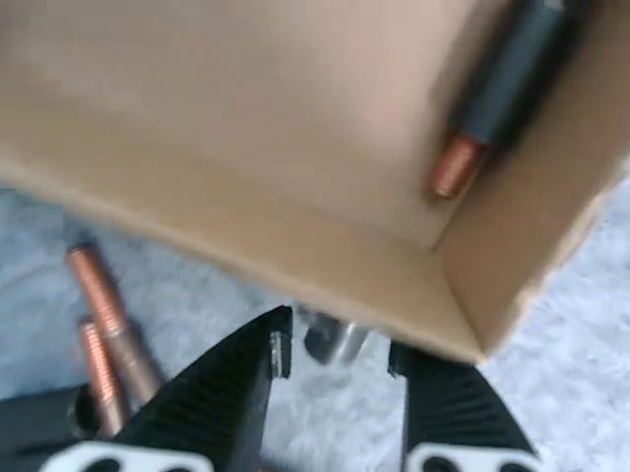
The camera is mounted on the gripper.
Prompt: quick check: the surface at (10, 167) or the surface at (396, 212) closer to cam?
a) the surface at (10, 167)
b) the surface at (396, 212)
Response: a) the surface at (10, 167)

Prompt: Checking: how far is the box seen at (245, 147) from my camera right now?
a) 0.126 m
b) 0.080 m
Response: a) 0.126 m

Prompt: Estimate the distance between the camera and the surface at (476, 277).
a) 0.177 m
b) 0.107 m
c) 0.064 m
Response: b) 0.107 m

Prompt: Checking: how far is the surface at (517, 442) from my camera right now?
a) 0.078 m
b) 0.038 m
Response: a) 0.078 m

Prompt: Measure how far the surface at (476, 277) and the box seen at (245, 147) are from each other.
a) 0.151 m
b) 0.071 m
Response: b) 0.071 m

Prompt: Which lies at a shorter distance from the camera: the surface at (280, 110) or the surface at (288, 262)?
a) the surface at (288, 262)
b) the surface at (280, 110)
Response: a) the surface at (288, 262)

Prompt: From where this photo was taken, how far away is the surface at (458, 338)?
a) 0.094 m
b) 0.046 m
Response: a) 0.094 m

